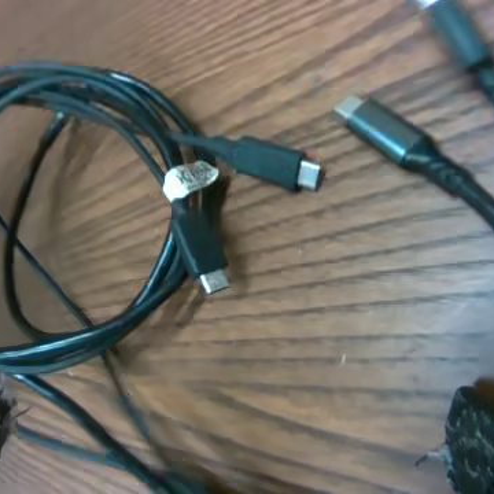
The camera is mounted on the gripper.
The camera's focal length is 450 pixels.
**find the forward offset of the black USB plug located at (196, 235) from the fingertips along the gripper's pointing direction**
5.8 cm

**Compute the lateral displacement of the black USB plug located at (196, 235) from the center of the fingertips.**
1.2 cm left

